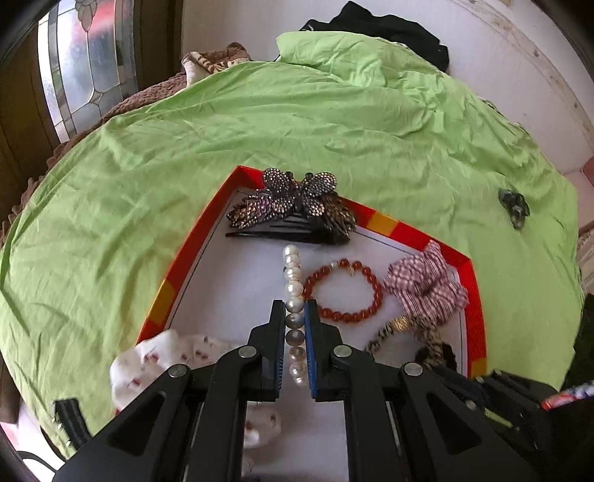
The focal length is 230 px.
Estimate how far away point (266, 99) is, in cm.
31.5
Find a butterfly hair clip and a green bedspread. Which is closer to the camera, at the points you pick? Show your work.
Butterfly hair clip: at (318, 201), depth ≈ 15.0 cm
Green bedspread: at (409, 142), depth ≈ 36.8 cm
Comparison: 15.0 < 36.8
Answer: butterfly hair clip
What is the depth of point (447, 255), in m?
0.207
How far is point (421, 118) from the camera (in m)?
0.377
